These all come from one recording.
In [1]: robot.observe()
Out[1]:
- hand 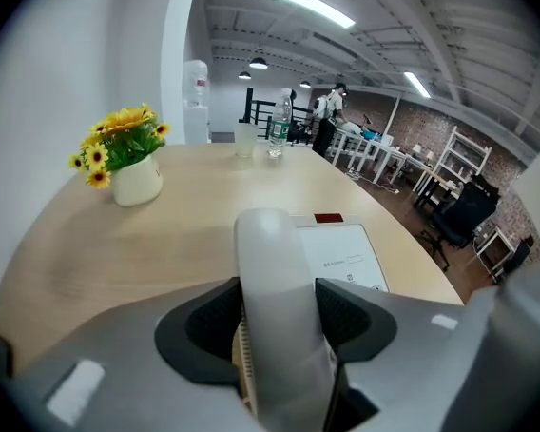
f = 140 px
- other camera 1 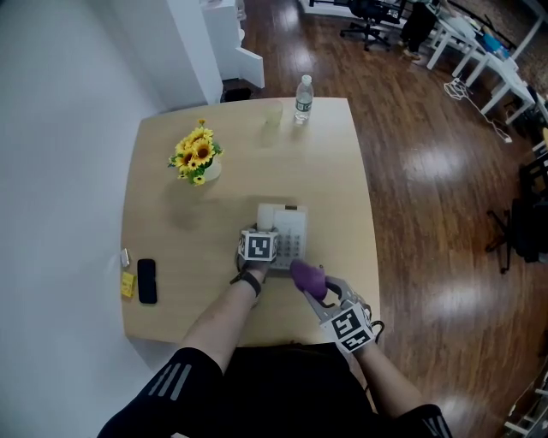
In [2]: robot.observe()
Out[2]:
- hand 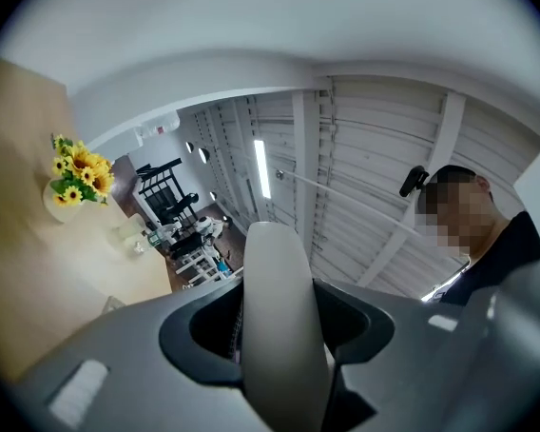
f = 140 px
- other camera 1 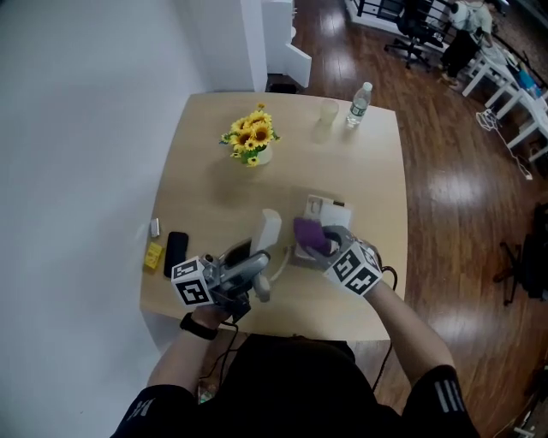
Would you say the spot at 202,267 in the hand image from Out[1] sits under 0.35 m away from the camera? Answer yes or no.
Yes

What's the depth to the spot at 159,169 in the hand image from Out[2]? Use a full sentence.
Measured from the camera, the spot at 159,169 in the hand image from Out[2] is 3.206 m away.

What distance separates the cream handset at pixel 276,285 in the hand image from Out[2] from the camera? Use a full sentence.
The distance between the lens and the cream handset at pixel 276,285 in the hand image from Out[2] is 0.087 m.

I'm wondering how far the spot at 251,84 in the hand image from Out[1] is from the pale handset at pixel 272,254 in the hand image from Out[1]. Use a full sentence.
The distance separating the pale handset at pixel 272,254 in the hand image from Out[1] and the spot at 251,84 in the hand image from Out[1] is roughly 5.716 m.

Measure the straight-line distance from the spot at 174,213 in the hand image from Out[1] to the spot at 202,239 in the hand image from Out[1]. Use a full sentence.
The spot at 202,239 in the hand image from Out[1] lies at a distance from the spot at 174,213 in the hand image from Out[1] of about 0.082 m.

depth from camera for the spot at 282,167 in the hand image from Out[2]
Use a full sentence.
Looking through the camera, the spot at 282,167 in the hand image from Out[2] is about 2.990 m away.

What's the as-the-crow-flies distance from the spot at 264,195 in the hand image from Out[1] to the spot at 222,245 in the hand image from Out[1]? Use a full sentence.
As the crow flies, the spot at 264,195 in the hand image from Out[1] to the spot at 222,245 in the hand image from Out[1] is 0.147 m.

